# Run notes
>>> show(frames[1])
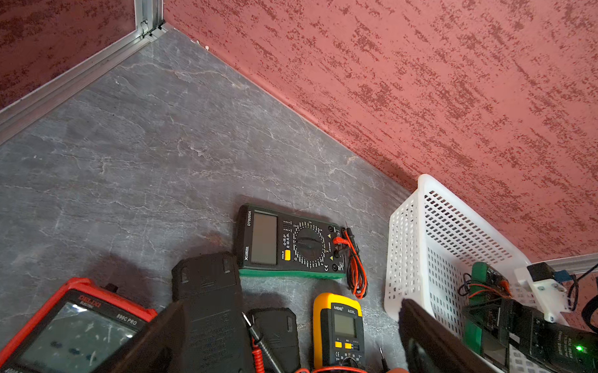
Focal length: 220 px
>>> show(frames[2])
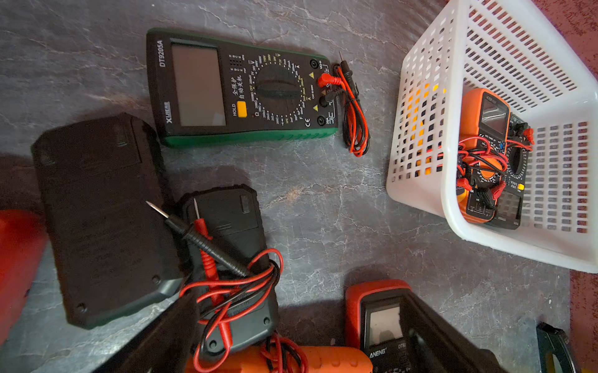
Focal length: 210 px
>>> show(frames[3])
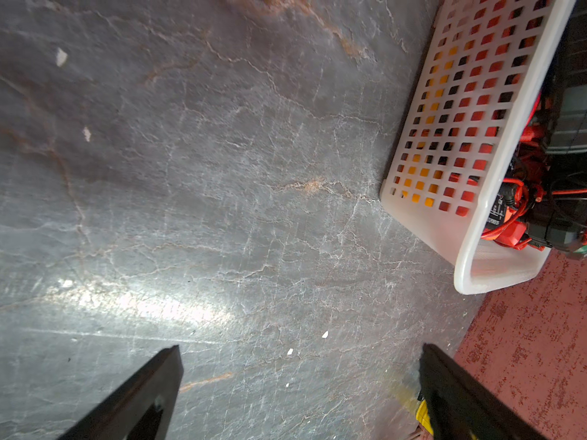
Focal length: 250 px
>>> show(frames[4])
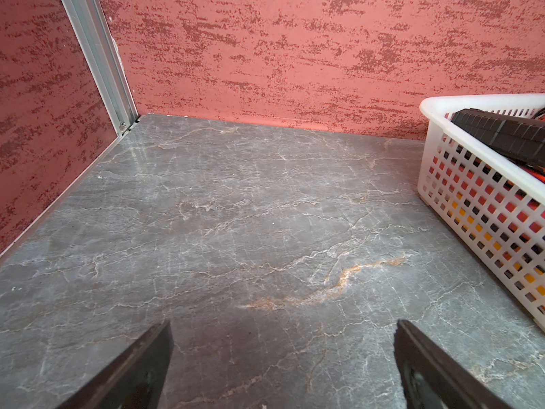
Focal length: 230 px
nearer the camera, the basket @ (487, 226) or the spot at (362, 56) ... The basket @ (487, 226).
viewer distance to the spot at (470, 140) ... 0.191 m.
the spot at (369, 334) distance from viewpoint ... 0.181 m.
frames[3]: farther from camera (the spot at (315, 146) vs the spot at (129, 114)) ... The spot at (315, 146).
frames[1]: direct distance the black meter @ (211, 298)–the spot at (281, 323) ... 0.086 m.
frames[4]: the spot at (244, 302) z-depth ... 0.195 m.
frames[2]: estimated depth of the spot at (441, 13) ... 0.236 m.
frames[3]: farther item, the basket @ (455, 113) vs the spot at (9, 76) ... The basket @ (455, 113).
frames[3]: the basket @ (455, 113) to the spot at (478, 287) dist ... 0.127 m.
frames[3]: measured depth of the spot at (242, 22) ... 0.139 m.
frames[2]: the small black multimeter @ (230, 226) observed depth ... 0.167 m.
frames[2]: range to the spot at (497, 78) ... 0.313 m.
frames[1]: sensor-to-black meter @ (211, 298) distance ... 0.211 m.
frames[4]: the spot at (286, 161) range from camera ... 0.341 m.
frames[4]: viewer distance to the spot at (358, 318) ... 0.189 m.
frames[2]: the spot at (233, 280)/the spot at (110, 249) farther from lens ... The spot at (233, 280).
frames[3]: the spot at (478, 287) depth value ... 0.190 m.
